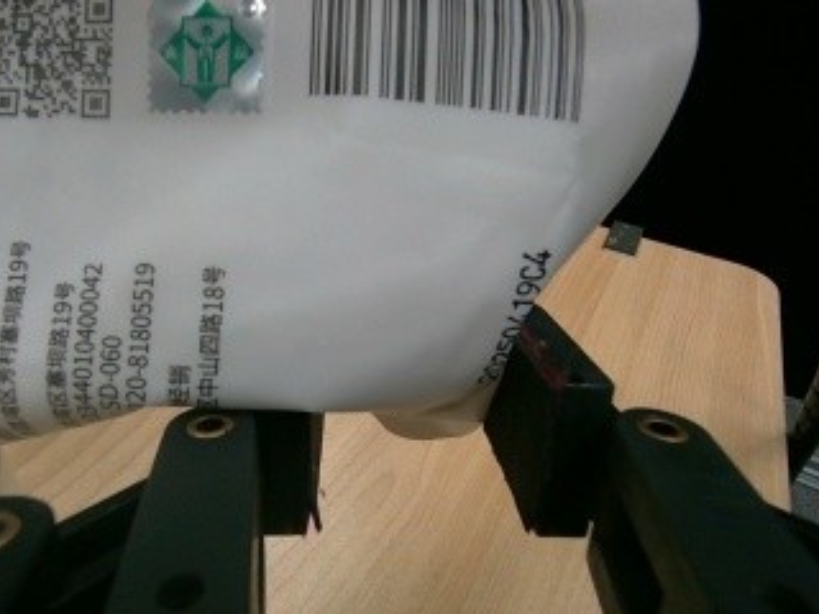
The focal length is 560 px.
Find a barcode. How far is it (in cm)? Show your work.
Pixel: (474, 55)
Opposite edges: (310, 61), (582, 61)
Span in the image = 582 − 310 = 272 px
Physical span ≈ 3.2 cm
Distance = focal length × physical span ÷ span in the image = 560 × 3.2 ÷ 272 = 6.6 cm
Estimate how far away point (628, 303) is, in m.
0.32
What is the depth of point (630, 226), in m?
0.40
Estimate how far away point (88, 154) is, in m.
0.07
